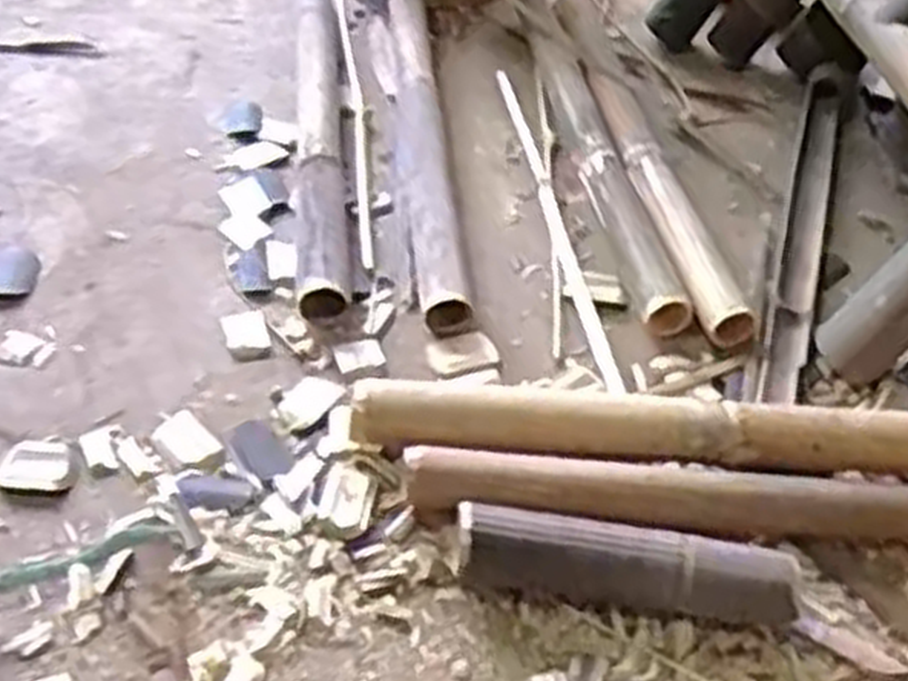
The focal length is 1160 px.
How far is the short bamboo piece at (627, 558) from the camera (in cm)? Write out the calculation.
Edge pixels: (458, 545), (800, 593)
Actual span ≈ 26.7 cm
Span in the image = √((800 - 458)² + (593 - 545)²) = 345 px
Depth = focal length × actual span / span in the image = 1160 × 26.7 / 345 = 89.8 cm
